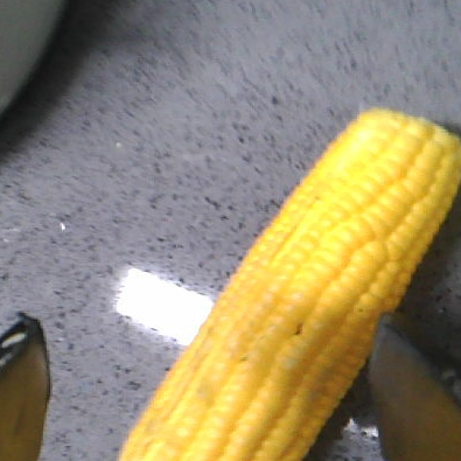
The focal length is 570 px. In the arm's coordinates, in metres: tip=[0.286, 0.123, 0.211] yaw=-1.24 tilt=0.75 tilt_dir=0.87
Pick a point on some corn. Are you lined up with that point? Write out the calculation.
Corn: pixel (239, 411)
Where the gripper would land if it went straight down: (290, 354)
Offset right in the image ≈ -0.016 m
Offset up in the image ≈ -0.015 m
Image right, in the arm's axes = (cos(yaw), sin(yaw)) = (cos(-1.24), sin(-1.24)) = (0.325, -0.946)
Image up, in the arm's axes = (-sin(yaw), cos(yaw)) = (0.946, 0.325)
Move = offset right × image right + offset up × image up = -0.016 × (0.325, -0.946) + (-0.015) × (0.946, 0.325) = (-0.019, 0.010) m
New position = tip + move = (0.286, 0.123) + (-0.019, 0.010) = (0.267, 0.133) m
Length of the move = √((-0.019)² + 0.010²) = 0.021 m
Lined up (within 0.02 m)? 0.021 ≥ 0.02, so no
